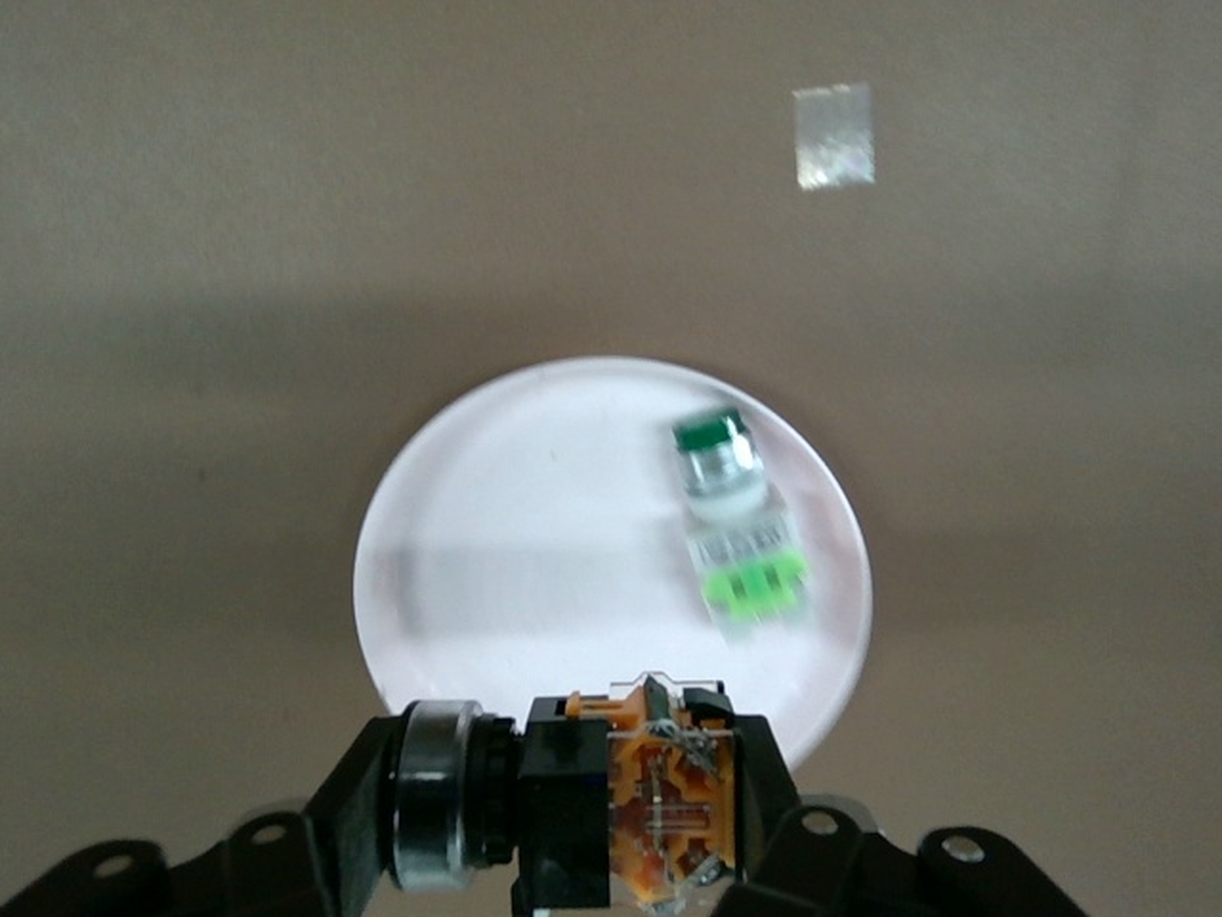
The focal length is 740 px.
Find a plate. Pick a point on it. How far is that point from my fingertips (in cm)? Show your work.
Where the fingertips would meet: at (570, 746), depth ≈ 16.4 cm
Plate: at (524, 574), depth ≈ 27.6 cm
Forward = object depth - fingertip depth = 27.6 - 16.4 = 11.2 cm
Right of the fingertips ≈ -2.4 cm
Down from the fingertips ≈ -2.2 cm
Total distance = sqrt(forward^2 + right^2 + down^2) = sqrt(11.2^2 + (-2.4)^2 + (-2.2)^2) = 11.7 cm
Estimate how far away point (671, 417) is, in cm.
25.6
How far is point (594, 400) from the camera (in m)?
0.26
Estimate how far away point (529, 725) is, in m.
0.14
